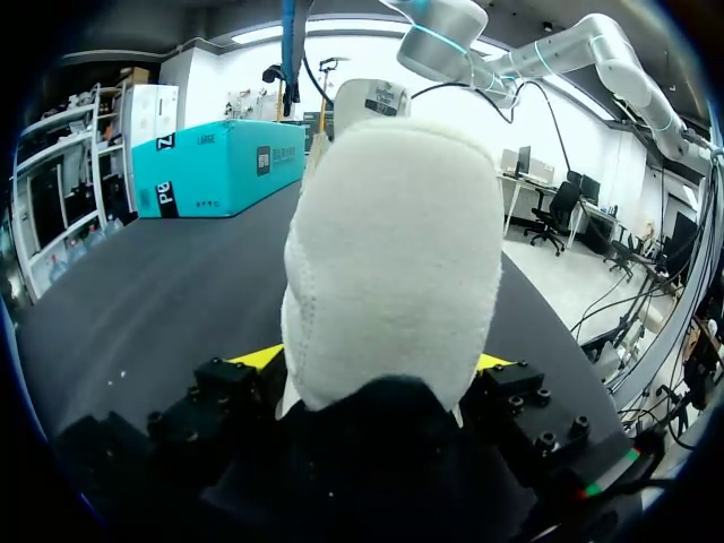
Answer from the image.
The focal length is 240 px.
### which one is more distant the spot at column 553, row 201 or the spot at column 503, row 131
The spot at column 503, row 131.

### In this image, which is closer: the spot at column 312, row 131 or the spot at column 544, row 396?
The spot at column 544, row 396.

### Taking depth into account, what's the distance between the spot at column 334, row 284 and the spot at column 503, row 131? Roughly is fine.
3.7 metres.

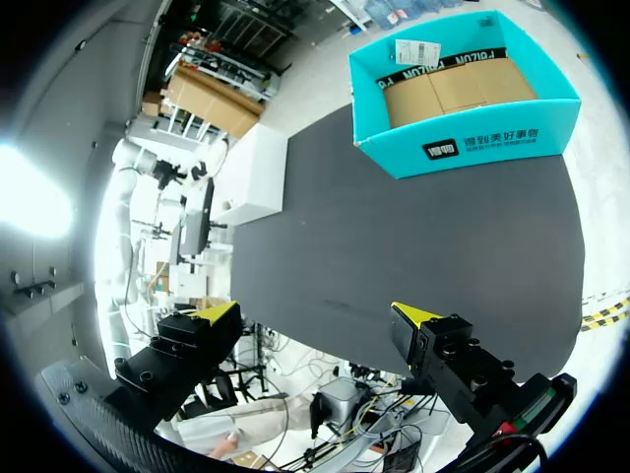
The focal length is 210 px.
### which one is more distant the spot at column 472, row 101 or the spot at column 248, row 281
The spot at column 248, row 281.

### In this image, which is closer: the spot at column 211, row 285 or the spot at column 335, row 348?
The spot at column 335, row 348.

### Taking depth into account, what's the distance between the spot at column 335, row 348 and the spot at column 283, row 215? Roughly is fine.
0.4 metres.

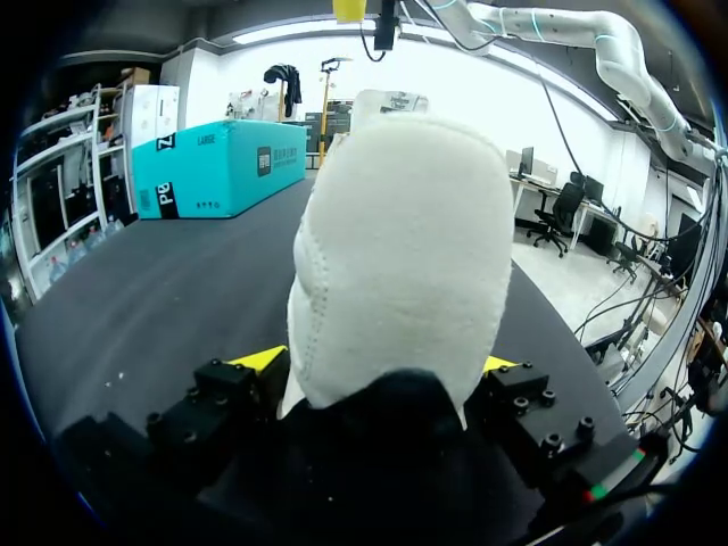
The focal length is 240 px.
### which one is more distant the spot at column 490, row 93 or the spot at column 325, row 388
The spot at column 490, row 93.

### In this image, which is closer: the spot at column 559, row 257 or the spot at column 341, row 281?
The spot at column 341, row 281.

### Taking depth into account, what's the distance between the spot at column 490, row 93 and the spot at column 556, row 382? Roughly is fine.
3.6 metres.

